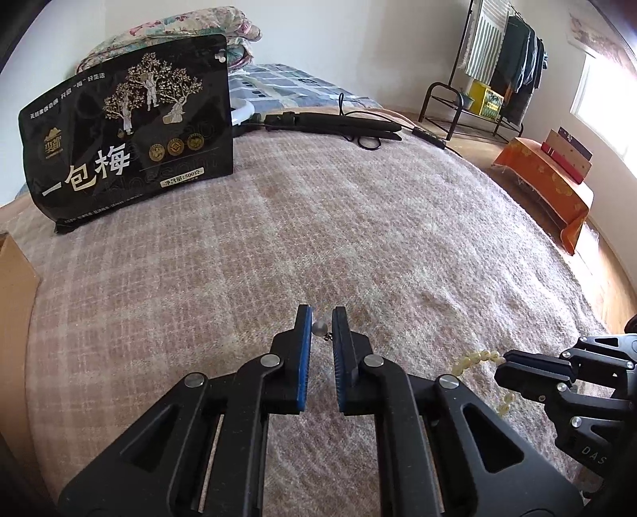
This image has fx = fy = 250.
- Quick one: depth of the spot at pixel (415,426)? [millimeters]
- 48 mm
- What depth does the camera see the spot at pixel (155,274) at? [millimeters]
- 148 mm
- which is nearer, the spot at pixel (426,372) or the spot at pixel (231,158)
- the spot at pixel (426,372)
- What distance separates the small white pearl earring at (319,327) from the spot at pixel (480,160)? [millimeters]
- 1726 mm
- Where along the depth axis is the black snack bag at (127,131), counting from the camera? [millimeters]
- 152 mm
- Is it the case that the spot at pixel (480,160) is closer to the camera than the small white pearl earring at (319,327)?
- no
